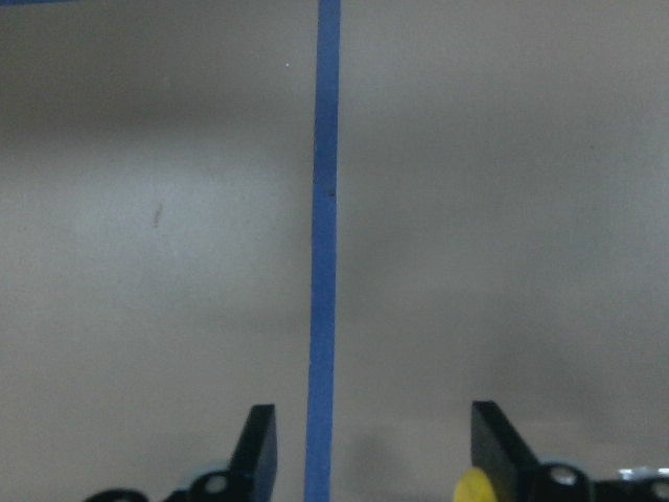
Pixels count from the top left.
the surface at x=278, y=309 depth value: 20 centimetres.
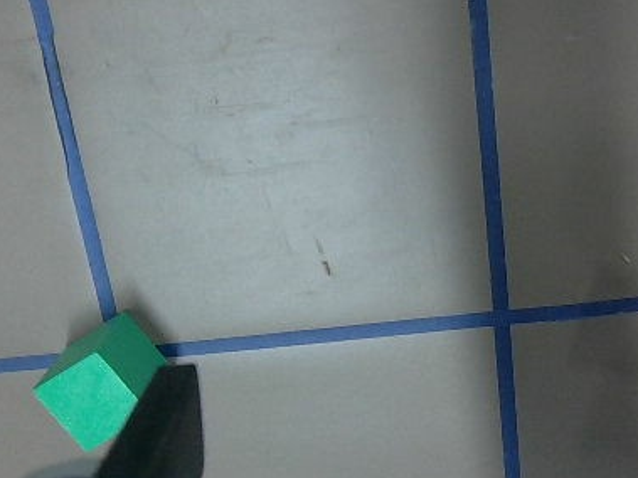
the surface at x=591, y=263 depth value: 46 centimetres.
